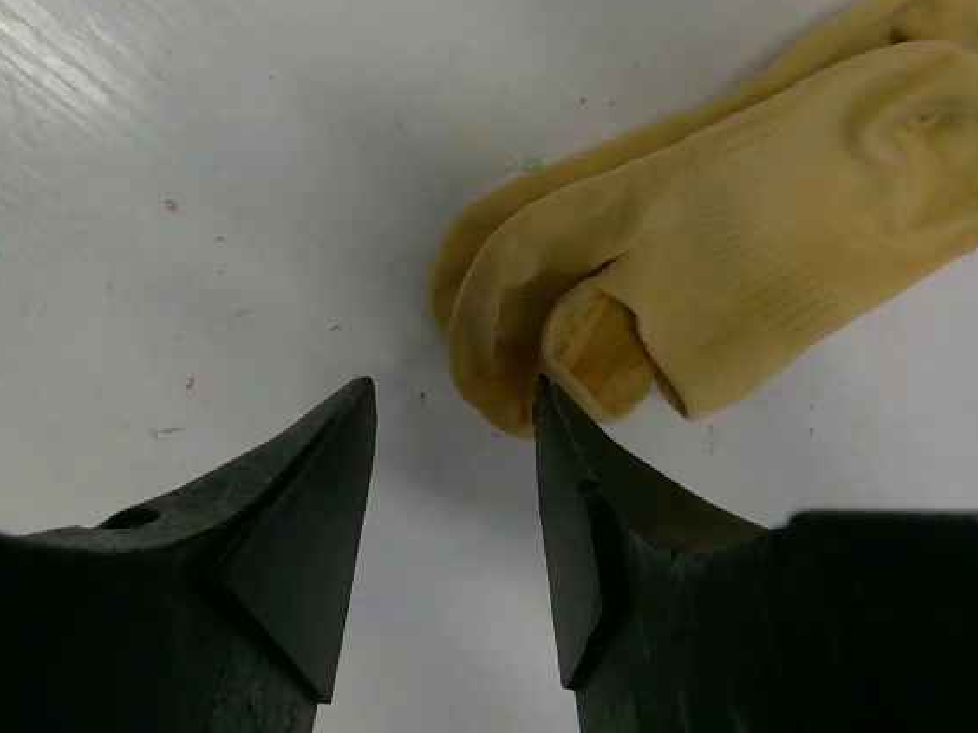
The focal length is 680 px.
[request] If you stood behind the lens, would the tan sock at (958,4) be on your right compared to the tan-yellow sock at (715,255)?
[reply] Yes.
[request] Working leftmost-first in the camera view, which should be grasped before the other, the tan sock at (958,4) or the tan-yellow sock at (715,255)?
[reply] The tan-yellow sock.
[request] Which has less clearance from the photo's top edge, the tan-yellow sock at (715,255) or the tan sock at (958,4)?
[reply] The tan sock.
